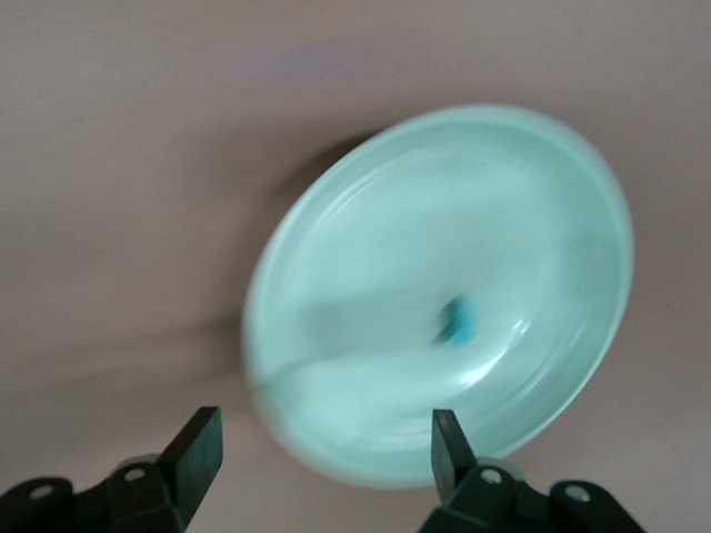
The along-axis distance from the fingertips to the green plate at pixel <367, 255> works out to 0.052m.
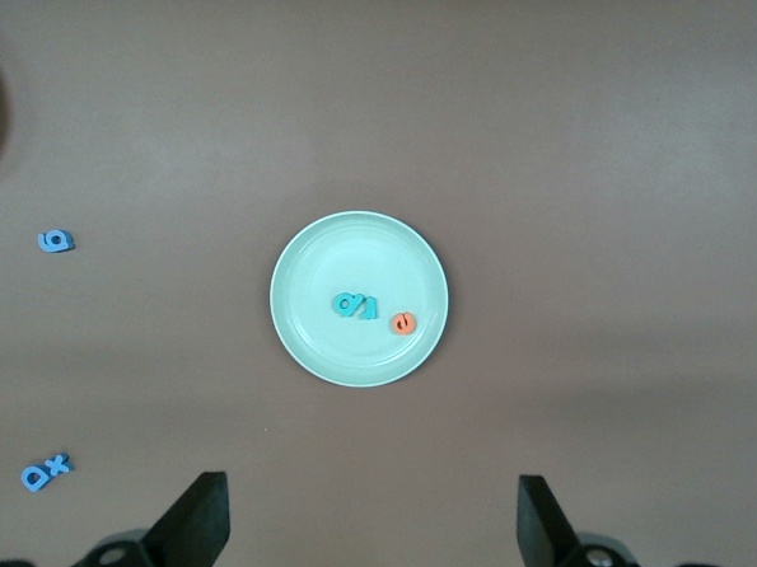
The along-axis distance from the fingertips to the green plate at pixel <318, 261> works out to 0.407m.
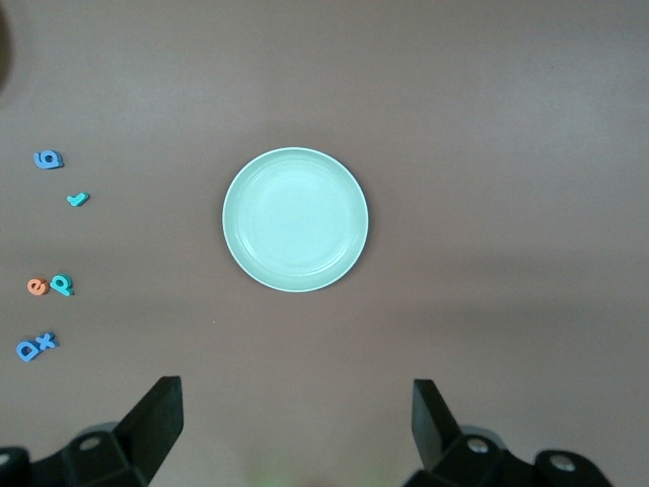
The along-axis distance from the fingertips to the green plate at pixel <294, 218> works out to 0.398m.
